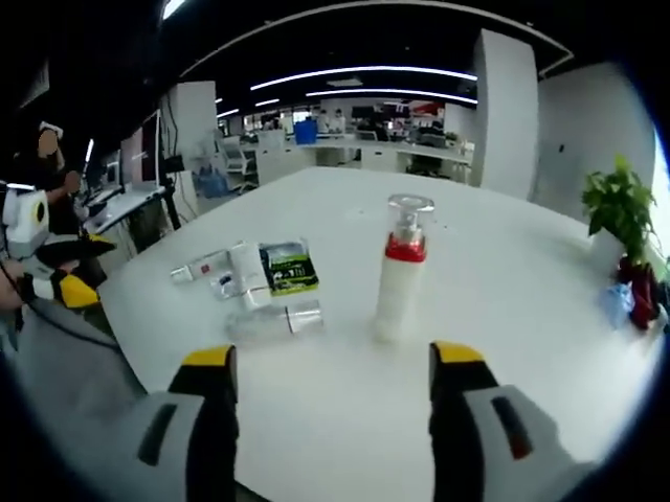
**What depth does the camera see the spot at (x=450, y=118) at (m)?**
4.00 m

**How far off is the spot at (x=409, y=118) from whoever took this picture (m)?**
4.06 m

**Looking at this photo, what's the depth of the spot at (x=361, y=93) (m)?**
4.71 m

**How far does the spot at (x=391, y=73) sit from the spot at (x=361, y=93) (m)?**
1.00 m

